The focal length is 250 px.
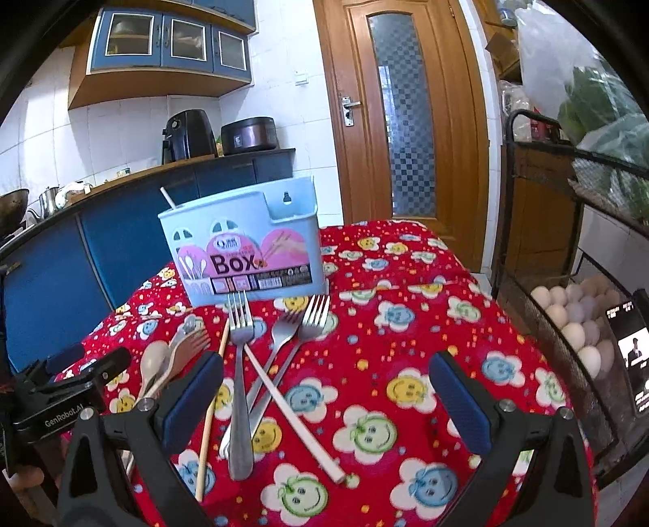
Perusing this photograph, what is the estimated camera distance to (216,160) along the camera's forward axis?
0.836 metres

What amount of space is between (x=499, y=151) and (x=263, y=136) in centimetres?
128.1

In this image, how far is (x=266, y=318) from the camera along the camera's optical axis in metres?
0.262

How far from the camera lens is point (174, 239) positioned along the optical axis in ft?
0.849

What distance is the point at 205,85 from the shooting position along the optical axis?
98.3 cm

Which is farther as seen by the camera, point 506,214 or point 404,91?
point 404,91

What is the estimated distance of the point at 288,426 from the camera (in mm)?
148

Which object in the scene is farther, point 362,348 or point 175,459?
point 362,348

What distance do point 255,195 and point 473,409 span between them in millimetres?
241

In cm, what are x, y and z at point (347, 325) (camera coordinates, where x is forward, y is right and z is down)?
(23.2, 2.1, 4.1)

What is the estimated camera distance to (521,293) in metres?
0.291

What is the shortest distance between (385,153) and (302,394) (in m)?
1.338

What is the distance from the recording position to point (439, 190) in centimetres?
120.7

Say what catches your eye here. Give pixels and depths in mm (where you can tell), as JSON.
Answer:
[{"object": "brown spoon", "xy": [191, 345], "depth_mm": 215}, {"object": "white chopstick", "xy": [289, 414], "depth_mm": 146}, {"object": "bamboo chopstick", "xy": [211, 410]}]

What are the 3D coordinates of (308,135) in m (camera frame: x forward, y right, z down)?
(1.296, -0.101, -0.870)

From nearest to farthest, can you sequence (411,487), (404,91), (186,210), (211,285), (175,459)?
1. (411,487)
2. (175,459)
3. (186,210)
4. (211,285)
5. (404,91)

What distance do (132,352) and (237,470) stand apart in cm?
21.4

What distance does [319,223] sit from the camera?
157.0 cm
